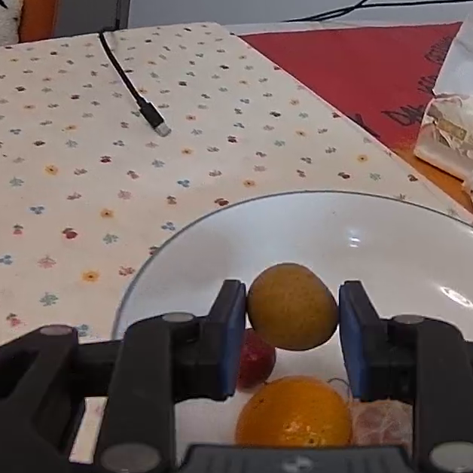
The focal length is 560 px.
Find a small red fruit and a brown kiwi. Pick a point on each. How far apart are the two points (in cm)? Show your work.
Small red fruit: at (257, 360), depth ≈ 20.0 cm
Brown kiwi: at (291, 305), depth ≈ 14.6 cm
Gap in the image plane ≈ 3.8 cm
Depth gap = 20.0 - 14.6 = 5.4 cm
Straight-line distance = √(gap in the image plane² + depth gap²) = √(3.8² + 5.4²) = 6.6 cm
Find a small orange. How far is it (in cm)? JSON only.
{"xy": [294, 410], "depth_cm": 16.7}
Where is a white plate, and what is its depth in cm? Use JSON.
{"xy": [420, 261], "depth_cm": 27.0}
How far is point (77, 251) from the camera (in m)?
0.259
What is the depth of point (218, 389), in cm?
9.9
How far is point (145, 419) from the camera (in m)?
0.069
